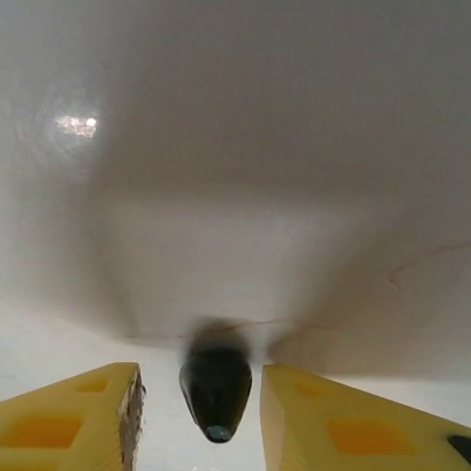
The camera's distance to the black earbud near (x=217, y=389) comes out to 8.7 cm.
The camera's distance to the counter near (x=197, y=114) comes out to 5.6 cm.
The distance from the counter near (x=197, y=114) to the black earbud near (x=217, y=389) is 5.5 cm.
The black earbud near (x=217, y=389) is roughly 1.5 cm across.
